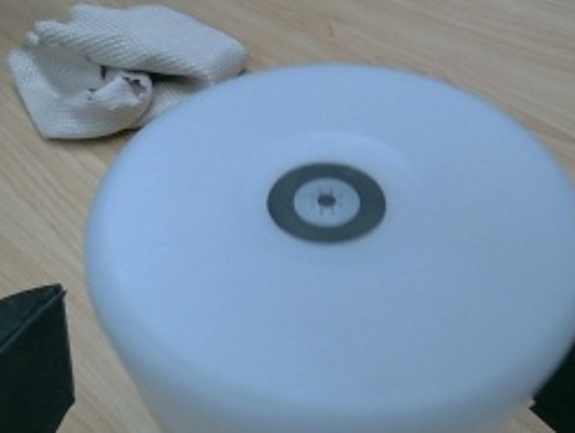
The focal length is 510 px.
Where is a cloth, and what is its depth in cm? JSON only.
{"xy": [118, 55], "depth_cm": 29.6}
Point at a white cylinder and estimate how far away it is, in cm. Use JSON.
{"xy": [333, 307], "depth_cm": 6.2}
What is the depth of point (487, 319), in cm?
6.1
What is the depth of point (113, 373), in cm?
20.1
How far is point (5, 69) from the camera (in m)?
0.35
